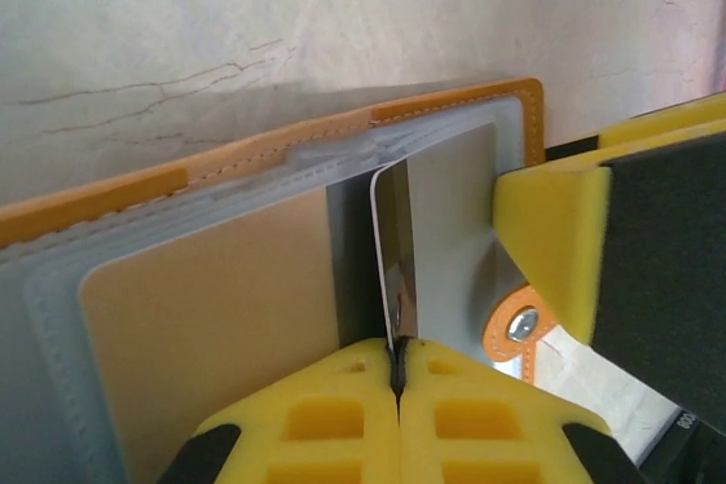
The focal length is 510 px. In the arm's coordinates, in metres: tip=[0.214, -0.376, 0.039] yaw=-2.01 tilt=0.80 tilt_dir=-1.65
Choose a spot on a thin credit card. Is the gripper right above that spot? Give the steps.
Thin credit card: at (392, 242)
Spot straight below the gripper: (366, 350)
Error right in the image ≈ 0.007 m
Error up in the image ≈ 0.020 m
Image right, in the arm's axes = (cos(yaw), sin(yaw)) = (cos(-2.01), sin(-2.01)) = (-0.425, -0.905)
Image up, in the arm's axes = (-sin(yaw), cos(yaw)) = (0.905, -0.425)
Move = error right × image right + error up × image up = 0.007 × (-0.425, -0.905) + 0.020 × (0.905, -0.425) = (0.015, -0.015) m
Goal = tip + move = (0.214, -0.376) + (0.015, -0.015) = (0.229, -0.391) m
Length of the move = √(0.015² + (-0.015)²) = 0.021 m
Lined up (within 0.02 m)? 0.021 ≥ 0.02, so no
